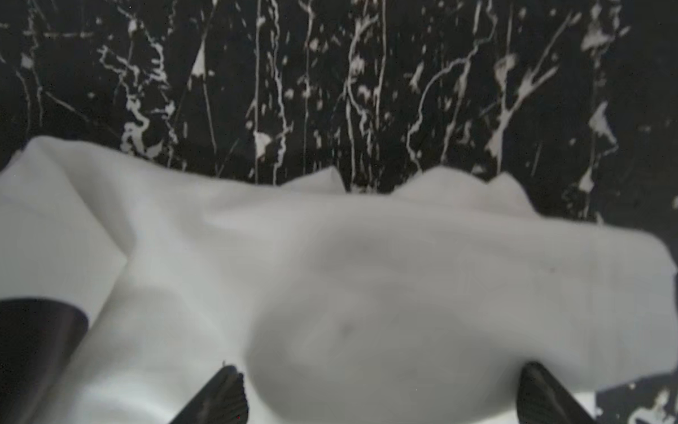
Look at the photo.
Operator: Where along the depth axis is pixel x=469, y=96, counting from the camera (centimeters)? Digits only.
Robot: 11.0
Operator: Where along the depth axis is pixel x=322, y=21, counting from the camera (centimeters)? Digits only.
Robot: 11.6
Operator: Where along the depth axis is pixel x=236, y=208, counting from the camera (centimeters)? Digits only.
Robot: 12.3
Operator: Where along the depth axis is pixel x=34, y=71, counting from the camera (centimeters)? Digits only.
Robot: 14.2
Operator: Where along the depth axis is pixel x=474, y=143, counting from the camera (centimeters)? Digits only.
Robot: 11.3
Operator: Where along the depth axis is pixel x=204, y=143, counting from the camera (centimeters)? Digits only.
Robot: 13.3
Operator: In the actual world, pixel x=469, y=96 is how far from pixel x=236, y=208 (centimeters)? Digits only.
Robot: 7.9
